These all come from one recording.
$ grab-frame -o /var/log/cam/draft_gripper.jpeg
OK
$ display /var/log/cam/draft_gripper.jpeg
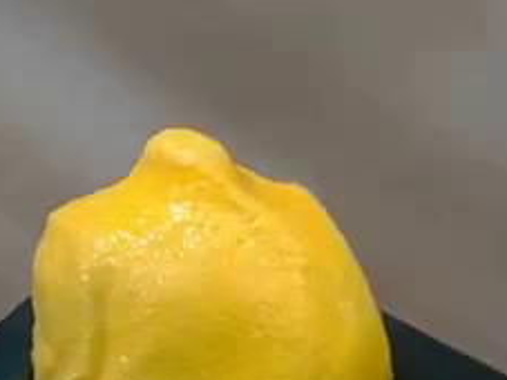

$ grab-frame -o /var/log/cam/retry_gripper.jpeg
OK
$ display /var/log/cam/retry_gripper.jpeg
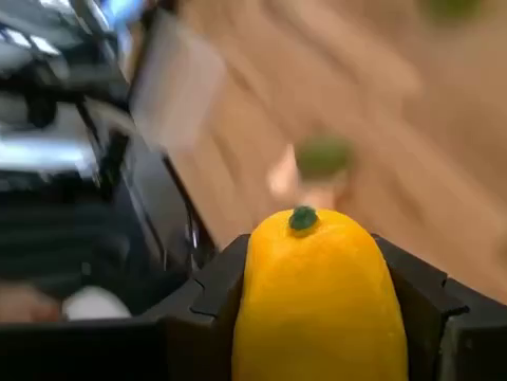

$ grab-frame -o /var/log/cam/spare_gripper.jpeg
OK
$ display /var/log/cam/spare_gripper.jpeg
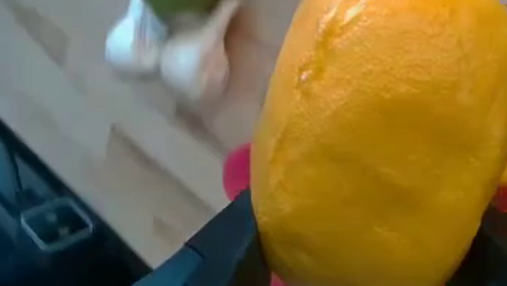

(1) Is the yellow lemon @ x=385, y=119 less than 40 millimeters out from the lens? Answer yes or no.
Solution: No.
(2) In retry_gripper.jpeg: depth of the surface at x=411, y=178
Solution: 306 millimeters.
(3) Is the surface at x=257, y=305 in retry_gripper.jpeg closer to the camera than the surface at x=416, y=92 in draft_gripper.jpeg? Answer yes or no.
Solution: Yes.
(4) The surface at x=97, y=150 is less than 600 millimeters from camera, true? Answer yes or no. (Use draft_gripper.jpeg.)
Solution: Yes.
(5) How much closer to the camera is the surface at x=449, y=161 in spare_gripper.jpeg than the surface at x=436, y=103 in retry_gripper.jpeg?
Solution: 219 millimeters.
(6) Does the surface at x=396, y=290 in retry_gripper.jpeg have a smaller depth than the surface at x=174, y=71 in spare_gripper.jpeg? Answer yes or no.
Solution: Yes.
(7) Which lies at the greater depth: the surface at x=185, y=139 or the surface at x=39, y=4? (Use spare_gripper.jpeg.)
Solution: The surface at x=39, y=4.
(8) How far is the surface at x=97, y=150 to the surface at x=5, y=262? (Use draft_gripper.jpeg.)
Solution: 68 millimeters.
